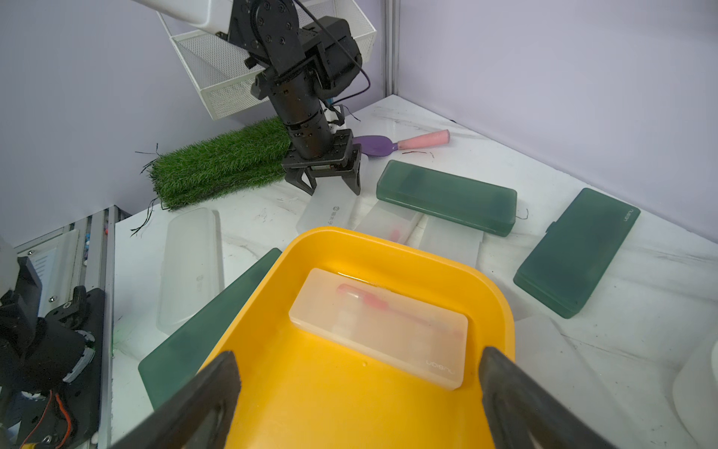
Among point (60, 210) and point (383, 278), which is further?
point (60, 210)

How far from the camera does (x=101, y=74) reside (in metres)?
0.413

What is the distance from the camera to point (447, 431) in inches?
9.14

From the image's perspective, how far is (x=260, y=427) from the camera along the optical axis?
0.247 metres

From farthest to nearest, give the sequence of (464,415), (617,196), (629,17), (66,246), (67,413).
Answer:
(66,246)
(617,196)
(629,17)
(67,413)
(464,415)

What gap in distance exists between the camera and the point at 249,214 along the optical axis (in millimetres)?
461

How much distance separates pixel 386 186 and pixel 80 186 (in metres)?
0.575

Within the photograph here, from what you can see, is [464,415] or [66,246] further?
[66,246]

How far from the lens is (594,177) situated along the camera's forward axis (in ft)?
1.421

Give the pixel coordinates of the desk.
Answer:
(660, 280)

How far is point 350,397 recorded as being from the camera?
257 millimetres

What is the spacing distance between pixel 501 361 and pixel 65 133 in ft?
2.182

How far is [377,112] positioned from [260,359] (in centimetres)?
57.6

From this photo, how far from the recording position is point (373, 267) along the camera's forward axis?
319 millimetres

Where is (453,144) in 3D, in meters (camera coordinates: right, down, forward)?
(0.208, -0.147, 0.529)

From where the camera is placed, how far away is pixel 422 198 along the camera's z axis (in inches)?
14.67

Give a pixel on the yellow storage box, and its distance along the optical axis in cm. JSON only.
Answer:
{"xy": [369, 241], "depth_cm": 30.1}

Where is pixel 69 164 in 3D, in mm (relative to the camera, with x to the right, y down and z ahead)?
(-512, -91, 450)

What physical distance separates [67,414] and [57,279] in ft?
0.821

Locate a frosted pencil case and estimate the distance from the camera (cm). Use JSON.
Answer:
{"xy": [379, 328], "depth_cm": 27.6}
